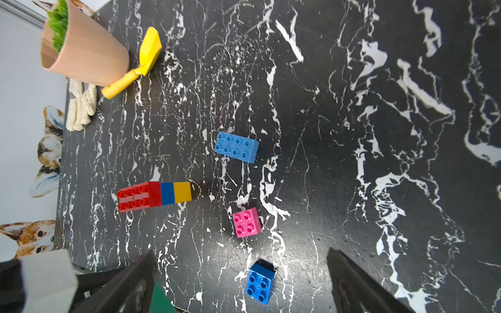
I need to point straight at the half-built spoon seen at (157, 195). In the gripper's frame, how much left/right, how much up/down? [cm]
left 12.0 centimetres, down 6.1 centimetres

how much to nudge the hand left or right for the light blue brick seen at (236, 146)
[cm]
left 1.4 centimetres

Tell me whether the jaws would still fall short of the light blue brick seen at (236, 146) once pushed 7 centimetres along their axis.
yes

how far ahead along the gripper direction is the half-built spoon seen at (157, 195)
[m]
0.129 metres

